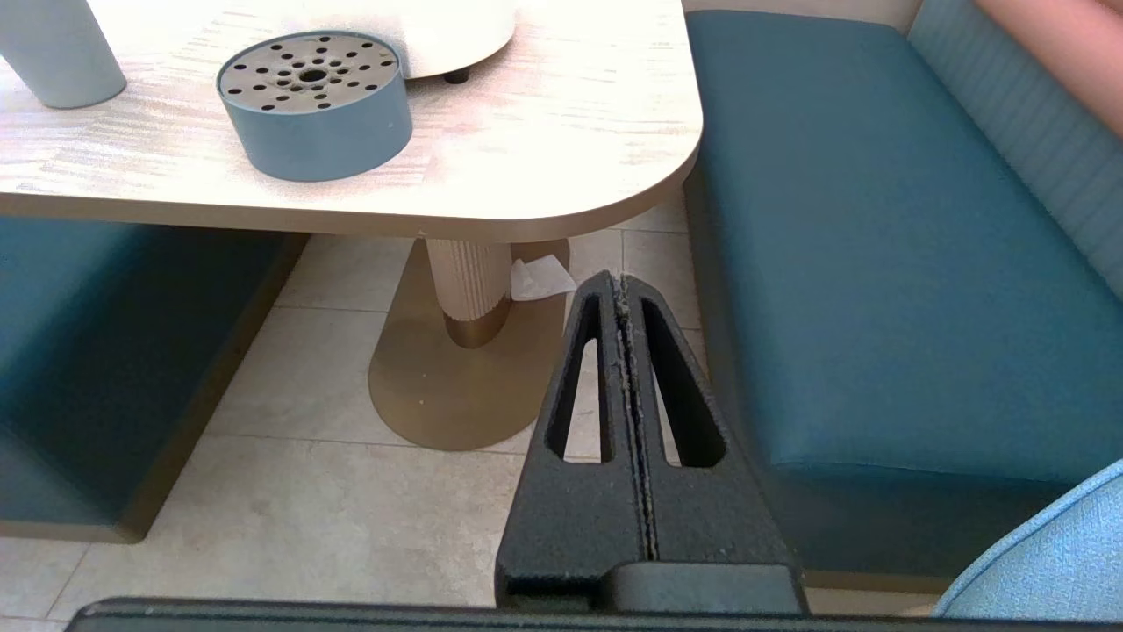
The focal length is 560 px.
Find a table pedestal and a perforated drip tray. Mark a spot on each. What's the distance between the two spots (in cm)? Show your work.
Table pedestal: pixel (469, 345), depth ≈ 121.1 cm
Perforated drip tray: pixel (305, 73), depth ≈ 38.5 cm
Difference across the image ≈ 22.9 cm
Depth difference = 121.1 - 38.5 = 82.6 cm
Distance = √(difference across the image² + depth difference²) = √(22.9² + 82.6²) = 85.7 cm
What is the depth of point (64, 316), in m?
0.720
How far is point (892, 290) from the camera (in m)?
0.727
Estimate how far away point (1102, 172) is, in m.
0.810
